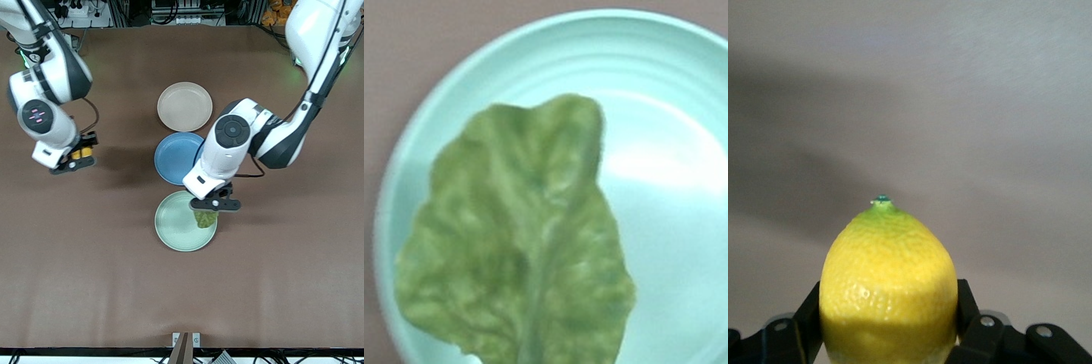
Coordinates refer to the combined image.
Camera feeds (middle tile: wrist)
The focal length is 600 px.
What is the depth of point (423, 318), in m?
0.17
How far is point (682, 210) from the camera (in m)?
0.27
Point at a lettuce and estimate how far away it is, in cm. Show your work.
Location: (522, 264)
Edge pixels: (397, 297), (624, 256)
Apparent size = sqrt((624 - 397)**2 + (297 - 256)**2) = 231 px
True size ~ 6.4 cm
Depth = focal length * true size / apparent size = 600 * 6.4 / 231 = 16.6 cm
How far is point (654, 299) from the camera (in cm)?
27.2
